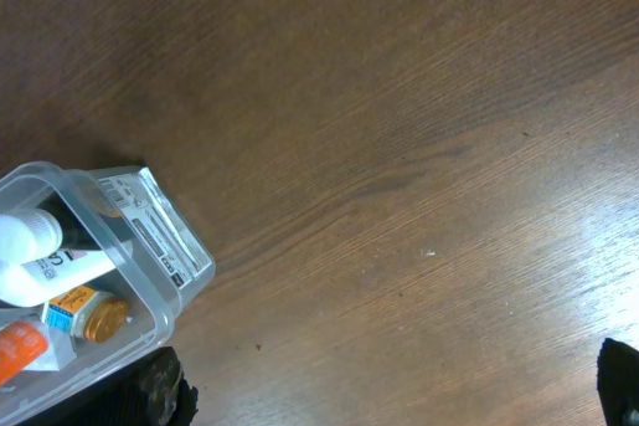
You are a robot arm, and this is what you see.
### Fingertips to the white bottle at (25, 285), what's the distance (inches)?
10.5 inches.

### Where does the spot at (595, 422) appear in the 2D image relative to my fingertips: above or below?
Below.

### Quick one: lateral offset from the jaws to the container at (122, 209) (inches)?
6.6 inches left.

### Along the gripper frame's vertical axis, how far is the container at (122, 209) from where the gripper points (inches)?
1.2 inches down.

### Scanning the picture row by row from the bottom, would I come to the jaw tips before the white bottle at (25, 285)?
Yes.

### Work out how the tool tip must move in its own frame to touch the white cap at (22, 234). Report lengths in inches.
7.8 inches left, 1.1 inches down and 5.0 inches forward.

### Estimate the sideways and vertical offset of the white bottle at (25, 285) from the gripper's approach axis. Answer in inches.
8.6 inches left and 2.7 inches down.

